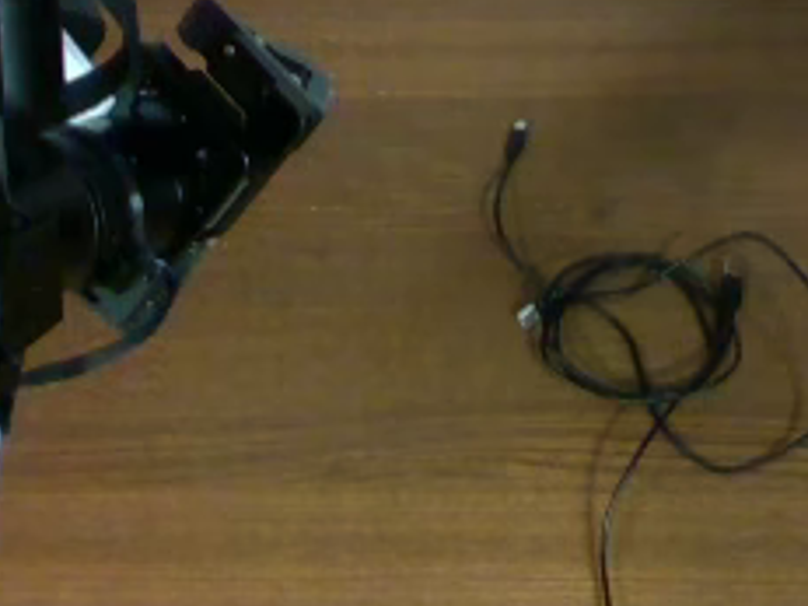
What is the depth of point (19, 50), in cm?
51.6
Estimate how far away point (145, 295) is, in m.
0.638
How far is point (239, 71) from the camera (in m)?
0.614
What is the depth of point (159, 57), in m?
0.605
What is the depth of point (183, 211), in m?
0.616
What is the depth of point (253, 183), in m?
0.620
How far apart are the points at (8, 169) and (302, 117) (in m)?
0.137
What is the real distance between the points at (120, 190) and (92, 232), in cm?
2.3
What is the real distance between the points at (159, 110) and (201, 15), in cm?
4.3
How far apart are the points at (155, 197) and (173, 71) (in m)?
0.050
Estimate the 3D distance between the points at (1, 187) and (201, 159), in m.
0.115
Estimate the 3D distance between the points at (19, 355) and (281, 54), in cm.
21.5
